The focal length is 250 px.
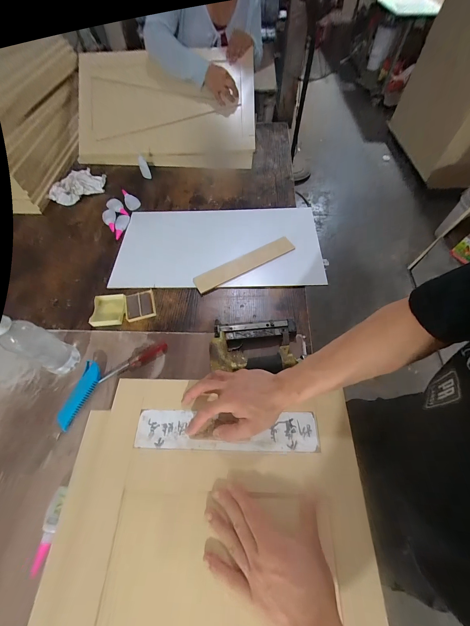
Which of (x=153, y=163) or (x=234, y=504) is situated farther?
(x=153, y=163)

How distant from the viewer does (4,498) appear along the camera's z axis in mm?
412

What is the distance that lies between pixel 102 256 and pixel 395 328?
0.719m

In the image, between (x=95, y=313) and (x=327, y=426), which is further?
(x=95, y=313)

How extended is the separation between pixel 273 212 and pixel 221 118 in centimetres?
39.9

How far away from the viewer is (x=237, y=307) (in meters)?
0.594

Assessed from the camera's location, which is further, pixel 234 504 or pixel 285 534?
pixel 234 504

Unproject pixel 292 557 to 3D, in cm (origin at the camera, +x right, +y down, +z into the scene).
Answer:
(6.7, 28.3, 28.4)

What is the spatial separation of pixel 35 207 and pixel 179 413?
2.564 ft

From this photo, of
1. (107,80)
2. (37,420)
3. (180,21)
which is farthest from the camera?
(107,80)

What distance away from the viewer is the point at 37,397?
0.487m

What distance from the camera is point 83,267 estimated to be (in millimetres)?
660

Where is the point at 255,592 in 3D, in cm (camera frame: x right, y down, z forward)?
(2.4, 32.5, 28.6)

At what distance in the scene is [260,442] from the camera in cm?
37.7

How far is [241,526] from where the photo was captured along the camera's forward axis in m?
0.316

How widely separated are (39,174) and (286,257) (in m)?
0.772

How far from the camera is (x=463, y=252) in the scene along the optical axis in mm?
1295

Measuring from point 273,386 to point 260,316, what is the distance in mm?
219

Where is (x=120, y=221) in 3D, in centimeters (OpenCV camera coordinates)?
(-33.9, -27.2, 72.8)

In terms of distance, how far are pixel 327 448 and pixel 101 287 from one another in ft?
2.018

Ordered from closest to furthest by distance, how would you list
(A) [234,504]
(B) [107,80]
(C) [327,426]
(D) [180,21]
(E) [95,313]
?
(A) [234,504] → (C) [327,426] → (E) [95,313] → (D) [180,21] → (B) [107,80]

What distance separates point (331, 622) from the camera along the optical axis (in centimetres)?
24.1

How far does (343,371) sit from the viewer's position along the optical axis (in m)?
0.347
